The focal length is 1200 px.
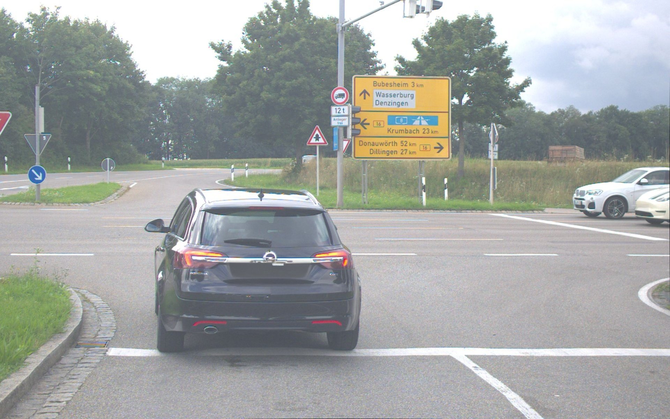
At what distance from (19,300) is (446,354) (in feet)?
15.9

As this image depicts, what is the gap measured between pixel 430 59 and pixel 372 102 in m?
17.7

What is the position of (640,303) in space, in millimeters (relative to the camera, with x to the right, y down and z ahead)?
(4143, 1317, 16074)

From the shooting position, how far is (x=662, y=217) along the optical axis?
33.4 meters

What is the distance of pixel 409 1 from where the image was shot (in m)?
33.1

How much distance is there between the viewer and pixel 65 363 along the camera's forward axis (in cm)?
1005

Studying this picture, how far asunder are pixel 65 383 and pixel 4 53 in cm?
7444

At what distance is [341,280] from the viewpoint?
392 inches

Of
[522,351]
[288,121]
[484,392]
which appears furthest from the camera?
[288,121]

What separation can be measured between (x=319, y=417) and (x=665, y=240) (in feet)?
71.4

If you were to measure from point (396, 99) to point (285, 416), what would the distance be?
3287 centimetres

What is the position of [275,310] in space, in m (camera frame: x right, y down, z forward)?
(-0.47, 0.85, 9.72)

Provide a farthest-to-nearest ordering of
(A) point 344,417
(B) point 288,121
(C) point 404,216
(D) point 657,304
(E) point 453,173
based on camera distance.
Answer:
(B) point 288,121
(E) point 453,173
(C) point 404,216
(D) point 657,304
(A) point 344,417

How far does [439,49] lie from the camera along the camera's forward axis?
5754 cm

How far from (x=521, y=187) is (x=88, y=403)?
48.3m

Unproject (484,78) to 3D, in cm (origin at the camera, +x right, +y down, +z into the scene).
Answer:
(703, -581, 5533)

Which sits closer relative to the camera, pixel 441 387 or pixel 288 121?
pixel 441 387

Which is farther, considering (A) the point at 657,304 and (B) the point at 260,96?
(B) the point at 260,96

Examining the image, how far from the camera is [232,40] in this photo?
71.4 m

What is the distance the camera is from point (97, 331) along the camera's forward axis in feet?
40.0

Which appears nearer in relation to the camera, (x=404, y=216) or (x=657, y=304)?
(x=657, y=304)

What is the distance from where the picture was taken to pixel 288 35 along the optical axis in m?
69.3

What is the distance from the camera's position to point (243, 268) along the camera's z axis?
9839mm
